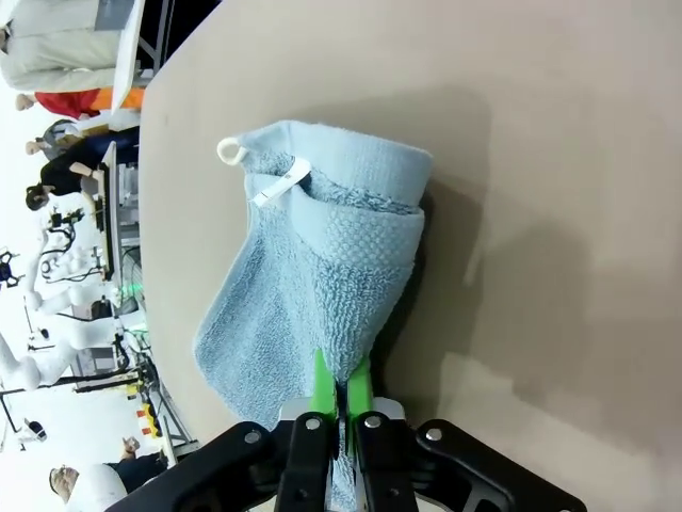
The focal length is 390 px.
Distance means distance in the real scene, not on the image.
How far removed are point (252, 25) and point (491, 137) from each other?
0.777 feet

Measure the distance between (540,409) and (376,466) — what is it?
0.072m

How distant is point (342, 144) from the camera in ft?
0.454

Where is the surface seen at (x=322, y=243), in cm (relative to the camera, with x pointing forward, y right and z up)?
(13.8, -0.7, 0.8)

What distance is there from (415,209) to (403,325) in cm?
6.3

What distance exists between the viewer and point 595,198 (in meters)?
0.102

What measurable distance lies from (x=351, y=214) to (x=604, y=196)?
8.4 centimetres

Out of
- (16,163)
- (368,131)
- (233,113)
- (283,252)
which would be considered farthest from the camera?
(16,163)

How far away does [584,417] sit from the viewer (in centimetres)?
11.0

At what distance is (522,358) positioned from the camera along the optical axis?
12.9 centimetres

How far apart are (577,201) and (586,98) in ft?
0.112

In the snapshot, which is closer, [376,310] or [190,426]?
[376,310]

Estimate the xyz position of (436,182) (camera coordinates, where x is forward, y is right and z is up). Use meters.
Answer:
(0.152, 0.038, 0.034)

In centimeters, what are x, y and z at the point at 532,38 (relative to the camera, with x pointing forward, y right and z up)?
(10.7, 6.6, 7.9)

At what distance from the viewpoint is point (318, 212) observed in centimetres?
13.8

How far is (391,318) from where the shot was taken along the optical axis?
18.2 centimetres

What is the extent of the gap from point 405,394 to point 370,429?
77mm

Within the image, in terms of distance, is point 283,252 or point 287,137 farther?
point 283,252

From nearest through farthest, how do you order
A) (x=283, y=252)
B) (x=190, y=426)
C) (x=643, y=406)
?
1. (x=643, y=406)
2. (x=283, y=252)
3. (x=190, y=426)

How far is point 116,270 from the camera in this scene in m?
1.374

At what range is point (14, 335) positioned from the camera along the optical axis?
2712 mm

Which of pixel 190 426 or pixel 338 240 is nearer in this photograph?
pixel 338 240

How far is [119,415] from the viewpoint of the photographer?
2.706 meters
